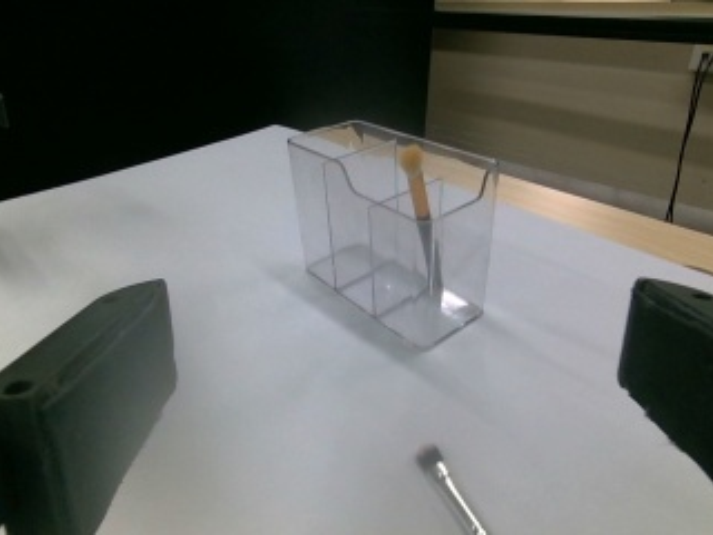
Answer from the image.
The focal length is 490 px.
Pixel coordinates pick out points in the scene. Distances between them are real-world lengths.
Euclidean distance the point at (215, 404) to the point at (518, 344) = 174 mm
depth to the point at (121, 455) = 72 mm
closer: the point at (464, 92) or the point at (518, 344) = the point at (518, 344)
